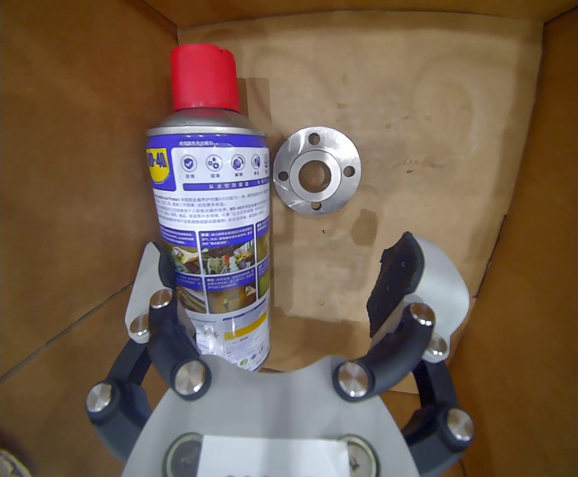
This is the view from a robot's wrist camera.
how far away is the spot at pixel [429, 181] from the camera in this shot
[metres] Round it. Number only. -> 0.13
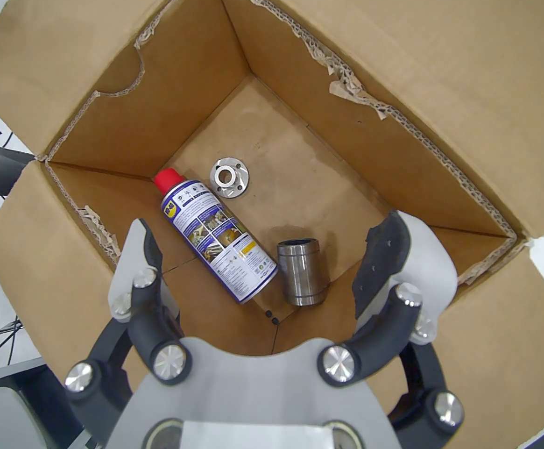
how far away is the spot at pixel [471, 340] from the camera in this shot
[metres] Round it. Number only. -> 0.14
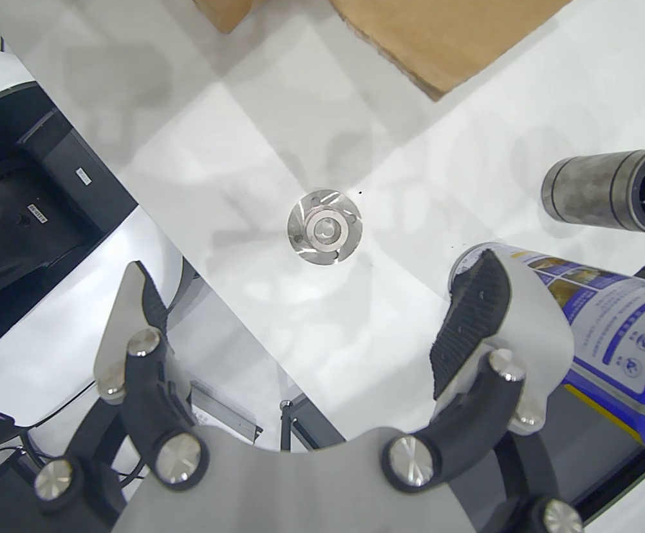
how far away is the spot at pixel [385, 403] from the camera in this shot
[metres] Round it. Number only. -> 0.28
